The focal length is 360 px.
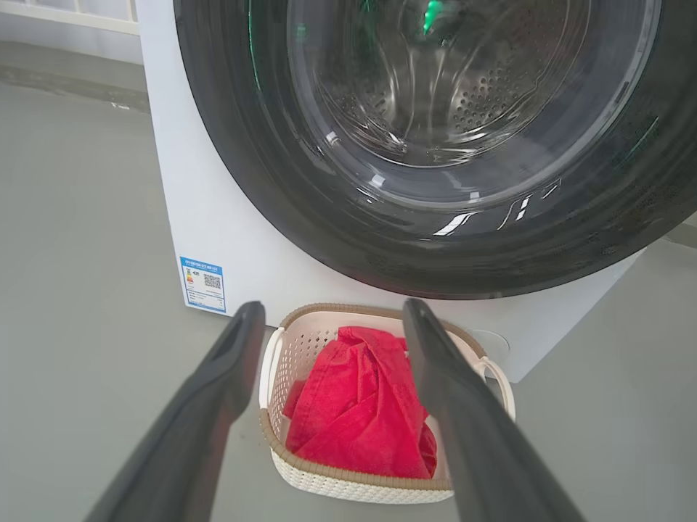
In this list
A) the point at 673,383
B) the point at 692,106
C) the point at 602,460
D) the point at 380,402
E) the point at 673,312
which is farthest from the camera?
the point at 673,312

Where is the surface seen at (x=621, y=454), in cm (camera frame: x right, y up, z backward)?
(49.5, -35.0, -61.6)

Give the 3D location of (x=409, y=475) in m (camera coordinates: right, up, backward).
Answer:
(0.071, -0.247, -0.392)

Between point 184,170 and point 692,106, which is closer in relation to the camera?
point 692,106

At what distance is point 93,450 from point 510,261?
568mm

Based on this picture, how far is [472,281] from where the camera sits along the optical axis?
409 millimetres

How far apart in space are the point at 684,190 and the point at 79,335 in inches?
30.89

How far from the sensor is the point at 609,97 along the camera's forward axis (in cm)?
34.8

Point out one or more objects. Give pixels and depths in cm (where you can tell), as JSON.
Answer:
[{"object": "basket", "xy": [348, 485], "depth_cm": 37.9}, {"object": "blue label", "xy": [202, 285], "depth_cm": 55.8}, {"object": "white rail", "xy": [49, 14]}]

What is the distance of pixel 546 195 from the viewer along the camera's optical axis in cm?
40.2

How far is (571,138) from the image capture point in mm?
380

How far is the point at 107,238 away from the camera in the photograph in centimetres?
67.2

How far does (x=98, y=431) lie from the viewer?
17.06 inches

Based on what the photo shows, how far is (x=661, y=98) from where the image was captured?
12.78 inches

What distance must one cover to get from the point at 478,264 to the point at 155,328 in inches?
19.96

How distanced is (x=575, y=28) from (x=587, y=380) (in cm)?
67.7

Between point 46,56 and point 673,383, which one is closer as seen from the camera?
point 673,383

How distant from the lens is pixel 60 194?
726 millimetres
